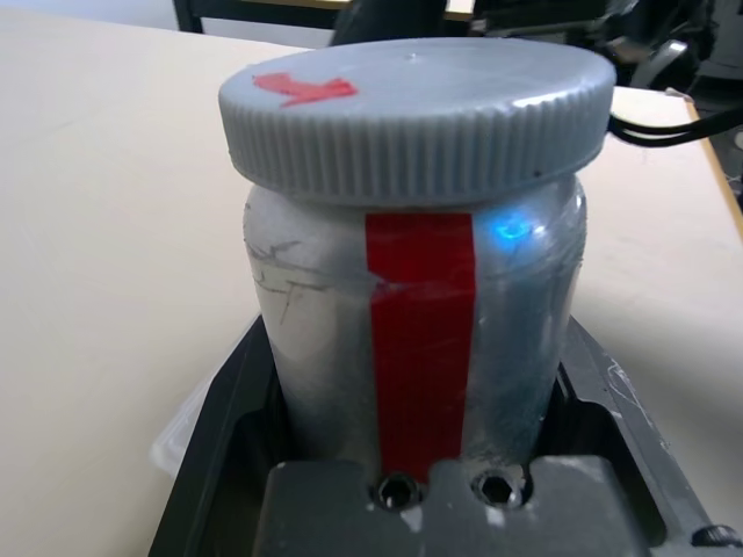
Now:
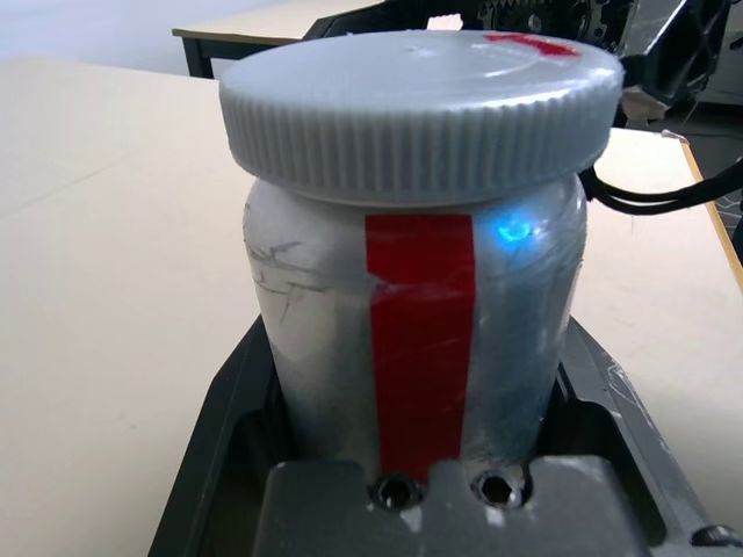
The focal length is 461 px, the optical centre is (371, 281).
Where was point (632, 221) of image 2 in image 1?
[632, 174]
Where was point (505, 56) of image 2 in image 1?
moved
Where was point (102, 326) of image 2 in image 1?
[84, 267]
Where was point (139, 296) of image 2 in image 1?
[123, 239]
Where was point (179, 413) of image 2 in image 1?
[162, 351]
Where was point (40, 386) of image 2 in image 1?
[17, 324]
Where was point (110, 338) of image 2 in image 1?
[92, 278]
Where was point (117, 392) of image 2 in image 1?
[98, 330]
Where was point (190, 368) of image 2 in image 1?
[175, 308]
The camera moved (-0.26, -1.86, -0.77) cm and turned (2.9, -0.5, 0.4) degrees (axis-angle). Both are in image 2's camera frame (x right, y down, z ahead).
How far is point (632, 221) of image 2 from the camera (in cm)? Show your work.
Match in image 1: (632, 174)
Lens distortion: small
Corrected for the turn = (632, 174) rotated by (-2.9, 0.5, -0.4) degrees = (634, 196)
Parallax in y = 196 − 221 = -25 px
Pixels from centre = 196 − 281 = -85 px
Depth = (focal length × move down − pixels from centre × move ahead) ÷ parallax = (461 × (-1.86) − (-85) × (-0.77)) ÷ (-25) = (-857.46 − 65.45) ÷ (-25) = -922.91 ÷ (-25) = 36.9 cm
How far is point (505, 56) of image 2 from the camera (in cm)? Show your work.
Match in image 1: it moved, so can't triangulate
Estimated depth ≈ 7.1 cm
